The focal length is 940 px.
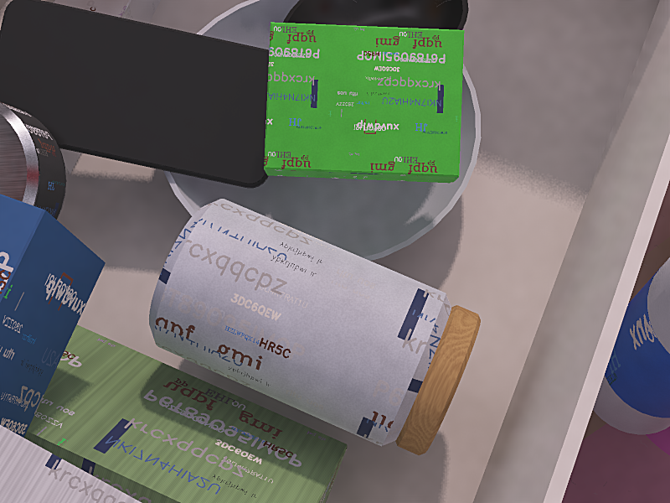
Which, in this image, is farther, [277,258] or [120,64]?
[120,64]

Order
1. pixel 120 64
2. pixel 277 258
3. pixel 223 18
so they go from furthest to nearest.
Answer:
pixel 223 18 > pixel 120 64 > pixel 277 258

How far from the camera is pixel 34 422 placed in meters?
0.419

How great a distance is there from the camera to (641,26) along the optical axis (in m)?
0.611

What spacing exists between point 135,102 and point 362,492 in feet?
0.792

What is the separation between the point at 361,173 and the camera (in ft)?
1.485

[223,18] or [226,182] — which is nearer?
[226,182]

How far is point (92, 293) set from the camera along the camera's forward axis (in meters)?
0.533

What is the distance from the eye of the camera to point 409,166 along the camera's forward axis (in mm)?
452

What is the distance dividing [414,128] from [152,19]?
238 millimetres

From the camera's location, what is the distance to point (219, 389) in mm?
485

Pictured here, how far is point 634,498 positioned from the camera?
1.626ft

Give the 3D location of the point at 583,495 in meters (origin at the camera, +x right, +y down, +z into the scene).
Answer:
(0.131, 0.129, 0.496)

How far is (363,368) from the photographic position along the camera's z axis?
0.414m

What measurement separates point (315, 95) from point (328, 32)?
0.032 meters

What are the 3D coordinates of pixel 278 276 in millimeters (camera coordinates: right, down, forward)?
(-26, 11, 423)

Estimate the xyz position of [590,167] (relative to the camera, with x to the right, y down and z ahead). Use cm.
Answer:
(15.5, -5.1, 57.0)

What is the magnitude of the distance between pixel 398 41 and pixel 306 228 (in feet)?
0.441

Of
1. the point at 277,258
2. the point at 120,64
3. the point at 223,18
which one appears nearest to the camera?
the point at 277,258

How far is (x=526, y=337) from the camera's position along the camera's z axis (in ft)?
1.727

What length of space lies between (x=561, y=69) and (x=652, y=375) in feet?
0.785

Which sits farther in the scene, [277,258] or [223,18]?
[223,18]

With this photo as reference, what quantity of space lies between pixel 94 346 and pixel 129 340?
0.127 ft
